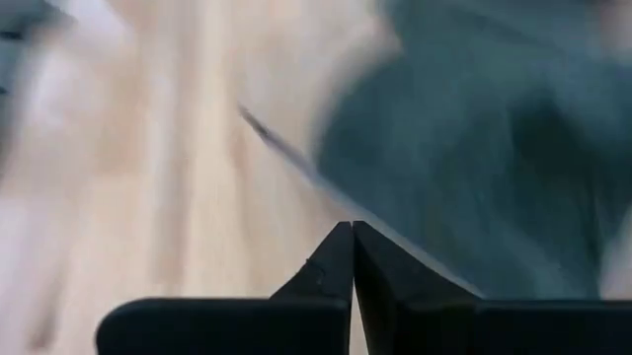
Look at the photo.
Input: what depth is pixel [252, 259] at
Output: around 23.4 centimeters
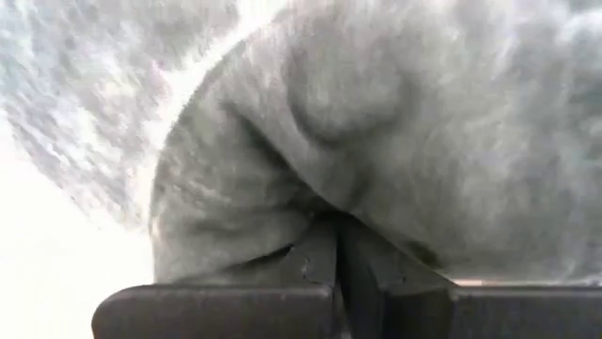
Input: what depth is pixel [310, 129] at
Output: around 8.9 centimeters
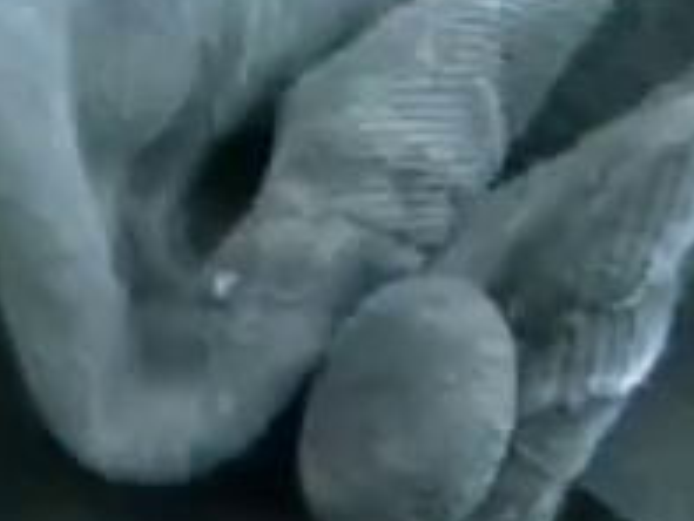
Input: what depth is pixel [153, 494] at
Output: around 8.4 centimeters
